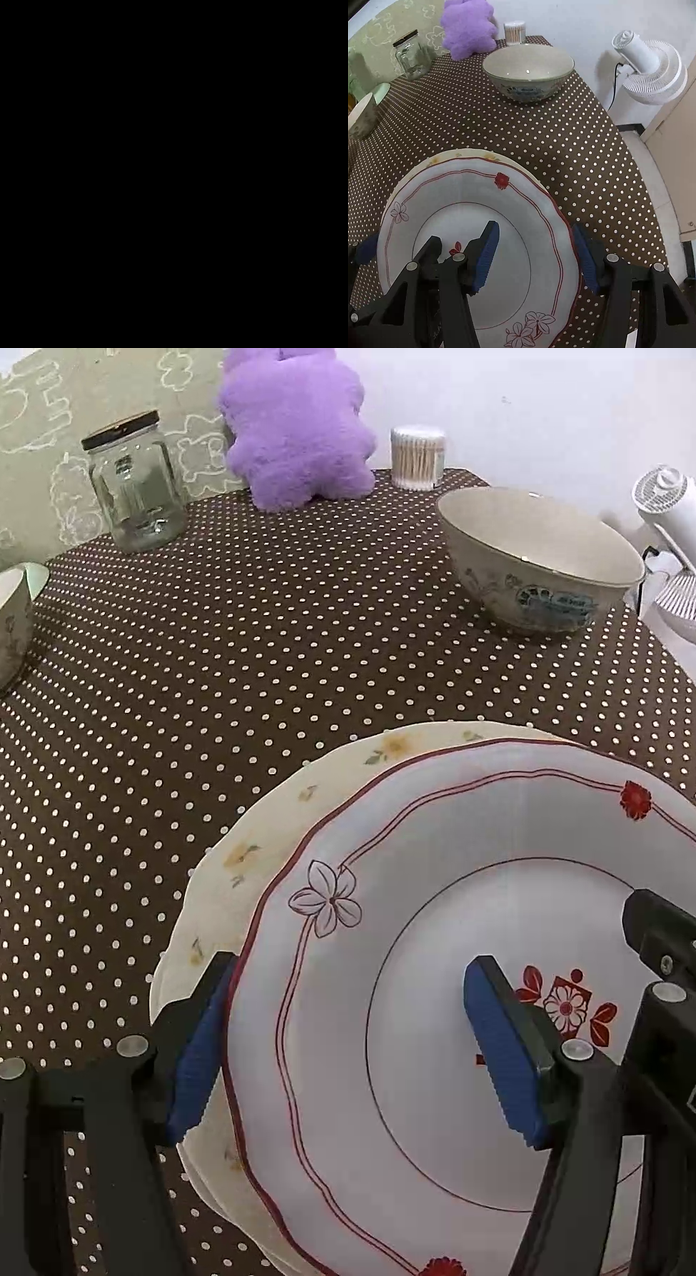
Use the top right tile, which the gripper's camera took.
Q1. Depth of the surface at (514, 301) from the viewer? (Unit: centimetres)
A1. ~10.1 cm

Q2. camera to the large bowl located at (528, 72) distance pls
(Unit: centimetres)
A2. ~23.2 cm

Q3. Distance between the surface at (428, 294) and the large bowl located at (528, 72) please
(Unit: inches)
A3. ~11.4 in

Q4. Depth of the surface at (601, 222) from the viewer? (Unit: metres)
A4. ~0.162 m

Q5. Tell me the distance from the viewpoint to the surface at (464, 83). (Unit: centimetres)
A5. ~28.0 cm

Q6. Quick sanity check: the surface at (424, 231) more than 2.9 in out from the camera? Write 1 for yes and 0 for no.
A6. 1

